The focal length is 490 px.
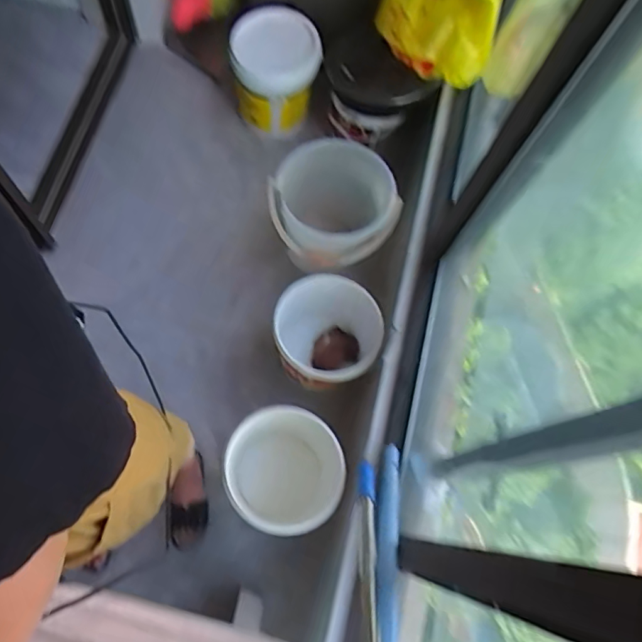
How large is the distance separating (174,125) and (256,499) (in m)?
1.21

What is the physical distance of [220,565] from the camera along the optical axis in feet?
4.05

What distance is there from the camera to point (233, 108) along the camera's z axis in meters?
1.63

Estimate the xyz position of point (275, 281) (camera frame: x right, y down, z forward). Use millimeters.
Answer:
(-145, -113, 1480)

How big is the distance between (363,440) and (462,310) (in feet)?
1.65

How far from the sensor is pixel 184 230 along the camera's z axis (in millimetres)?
1601

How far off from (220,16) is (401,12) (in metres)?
0.68

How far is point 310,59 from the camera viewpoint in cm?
142.4

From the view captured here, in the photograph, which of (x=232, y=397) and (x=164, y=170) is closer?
(x=232, y=397)

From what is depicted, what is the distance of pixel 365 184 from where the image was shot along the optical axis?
135.0cm

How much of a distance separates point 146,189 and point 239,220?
0.36 meters

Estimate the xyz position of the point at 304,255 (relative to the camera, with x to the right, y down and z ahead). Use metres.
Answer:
(-0.054, -0.171, 1.344)

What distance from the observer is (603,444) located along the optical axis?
0.60 m

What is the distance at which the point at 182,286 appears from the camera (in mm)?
1554

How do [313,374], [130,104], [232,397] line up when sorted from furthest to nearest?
[130,104] → [232,397] → [313,374]

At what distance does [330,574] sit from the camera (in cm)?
98.8

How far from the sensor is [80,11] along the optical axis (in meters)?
1.73

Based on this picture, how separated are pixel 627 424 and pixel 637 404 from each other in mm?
25

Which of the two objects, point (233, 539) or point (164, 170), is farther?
point (164, 170)

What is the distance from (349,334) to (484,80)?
71.6 cm

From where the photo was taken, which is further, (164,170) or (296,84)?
(164,170)

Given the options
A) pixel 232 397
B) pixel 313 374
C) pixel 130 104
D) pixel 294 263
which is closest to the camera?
pixel 313 374

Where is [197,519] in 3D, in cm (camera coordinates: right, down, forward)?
(-31.1, 49.5, 116.0)
